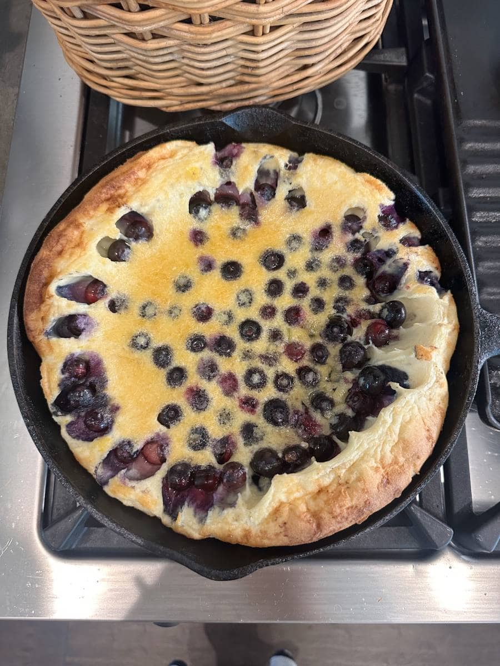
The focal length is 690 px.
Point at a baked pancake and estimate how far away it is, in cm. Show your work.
Position in the image: (241, 341)
Endpoints: (44, 241), (434, 440)
Span in the image = sqrt((434 - 44)**2 + (440 - 241)**2) = 438 px
Physical span ~ 28.5 cm
Depth = focal length * physical span / span in the image = 690 * 28.5 / 438 = 44.9 cm
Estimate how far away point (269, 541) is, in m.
0.410
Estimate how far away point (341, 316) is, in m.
0.456
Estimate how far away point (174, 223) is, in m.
0.463
